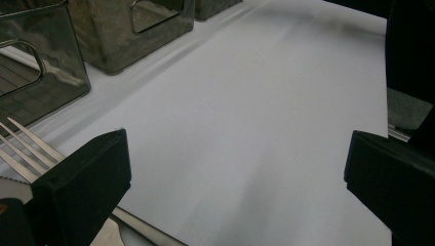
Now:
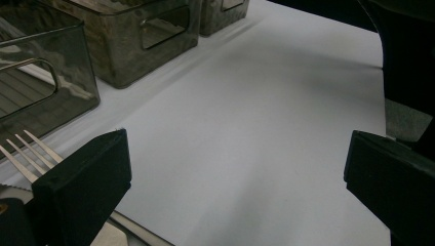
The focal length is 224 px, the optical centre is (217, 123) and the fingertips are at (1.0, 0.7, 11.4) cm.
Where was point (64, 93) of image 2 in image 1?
[50, 79]
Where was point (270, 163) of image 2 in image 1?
[271, 152]
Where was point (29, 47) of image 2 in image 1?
[8, 28]
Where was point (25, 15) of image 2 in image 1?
out of view
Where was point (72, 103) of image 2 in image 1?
[60, 89]
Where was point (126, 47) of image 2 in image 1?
[117, 31]
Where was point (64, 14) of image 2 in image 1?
out of view
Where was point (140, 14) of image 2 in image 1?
out of view
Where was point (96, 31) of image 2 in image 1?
[83, 12]
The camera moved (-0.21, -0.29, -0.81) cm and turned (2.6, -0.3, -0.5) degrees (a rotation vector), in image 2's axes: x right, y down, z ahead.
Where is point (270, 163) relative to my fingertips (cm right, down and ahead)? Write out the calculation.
Match in image 1: (271, 152)
Lens distortion: small
Without the rotation = (271, 152) rotated by (-2.6, 0.3, 0.5) degrees = (272, 163)
Parallax in x = 272 - 270 = 2 px, too small to triangulate
Estimated depth: about 19.5 cm
Right of the camera = (x - centre x) * depth / focal length = (270 - 217) * 19.5 / 224 = 4.6 cm
Down from the camera = (y - centre y) * depth / focal length = (163 - 123) * 19.5 / 224 = 3.5 cm
Offset = (right, down, depth) - fingertips = (4.6, 3.5, 19.5) - (1.0, 0.7, 11.4) = (3.6, 2.8, 8.1) cm
Between the fingers? no
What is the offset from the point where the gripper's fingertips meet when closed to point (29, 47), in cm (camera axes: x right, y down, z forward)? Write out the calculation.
Match in image 1: (8, 28)
Lens distortion: small
Without the rotation = (8, 28) rotated by (-2.6, 0.3, 0.5) degrees = (15, 38)
Parallax in x = 15 - 29 = -14 px
Pixels from centre = 15 - 217 = -202 px
Depth = (focal length * move right - pixels from centre * move ahead) / parallax = (224 * (-0.21) - (-202) * (-0.81)) / (-14) = (-47.04 - 163.62) / (-14) = -210.66 / (-14) = 15.0 cm
Right of the camera: about -12.8 cm
Down from the camera: about -5.2 cm
Offset = (right, down, depth) - fingertips = (-12.8, -5.2, 15.0) - (1.0, 0.7, 11.4) = (-13.8, -5.9, 3.6) cm
Between the fingers? no
